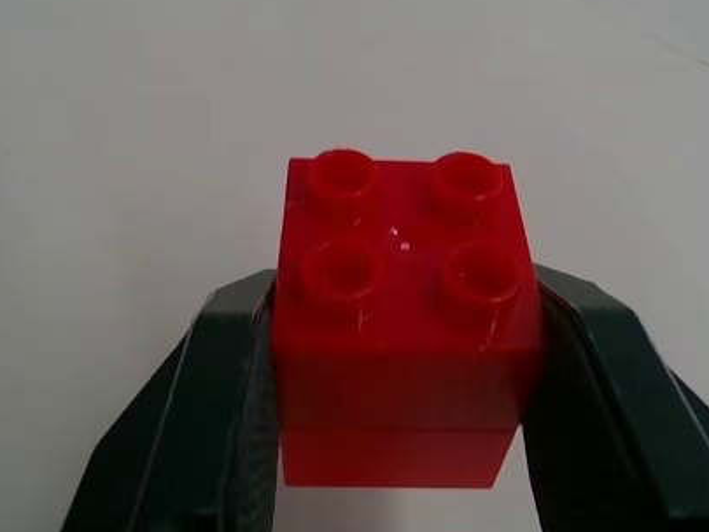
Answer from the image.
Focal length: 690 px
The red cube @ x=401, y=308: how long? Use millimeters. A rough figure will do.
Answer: Roughly 45 millimetres.
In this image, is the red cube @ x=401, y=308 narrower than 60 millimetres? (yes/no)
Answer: Yes.
